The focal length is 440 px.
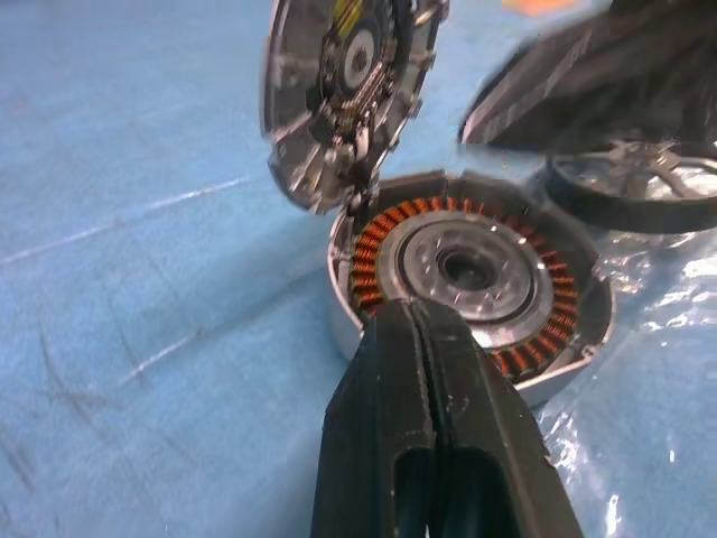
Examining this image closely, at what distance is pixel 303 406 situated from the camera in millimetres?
140

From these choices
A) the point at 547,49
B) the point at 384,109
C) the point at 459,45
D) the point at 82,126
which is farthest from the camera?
the point at 459,45

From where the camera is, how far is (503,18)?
0.38 m

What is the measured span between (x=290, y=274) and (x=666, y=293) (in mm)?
159

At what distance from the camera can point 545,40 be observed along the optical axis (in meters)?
0.11

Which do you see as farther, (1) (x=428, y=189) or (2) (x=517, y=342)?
(1) (x=428, y=189)

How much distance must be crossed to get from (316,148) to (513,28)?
0.32 meters

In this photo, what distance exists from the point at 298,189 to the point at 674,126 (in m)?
0.10

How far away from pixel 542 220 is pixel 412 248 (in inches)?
2.10

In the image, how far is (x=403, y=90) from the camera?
15.6 cm

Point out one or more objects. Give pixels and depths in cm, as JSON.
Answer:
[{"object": "housing", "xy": [471, 280], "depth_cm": 14.8}]

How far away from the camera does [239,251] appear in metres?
0.18

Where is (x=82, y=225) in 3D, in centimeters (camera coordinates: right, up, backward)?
(-11.6, 2.0, -18.4)

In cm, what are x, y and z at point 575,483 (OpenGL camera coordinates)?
(6.6, -6.3, -13.1)

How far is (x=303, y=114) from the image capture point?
0.373 ft

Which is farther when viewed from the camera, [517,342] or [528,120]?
[517,342]

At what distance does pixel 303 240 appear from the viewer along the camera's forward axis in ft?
0.62

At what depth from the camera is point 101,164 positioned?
211mm
